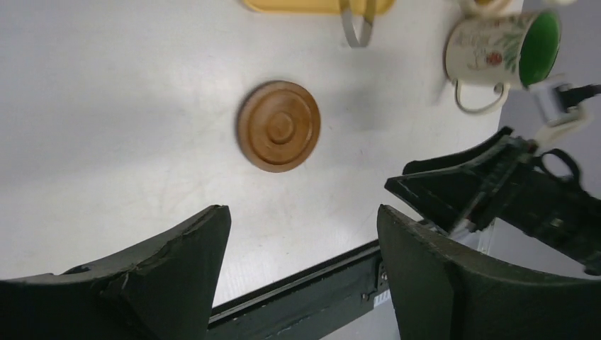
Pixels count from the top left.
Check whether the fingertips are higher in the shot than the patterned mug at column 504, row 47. no
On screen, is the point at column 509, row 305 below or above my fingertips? below
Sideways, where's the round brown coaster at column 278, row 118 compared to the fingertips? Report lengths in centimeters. left 3.1
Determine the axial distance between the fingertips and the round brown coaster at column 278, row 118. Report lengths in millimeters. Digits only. 203
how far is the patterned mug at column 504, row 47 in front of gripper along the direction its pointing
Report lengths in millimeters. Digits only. 314
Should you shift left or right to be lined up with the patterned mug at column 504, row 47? right
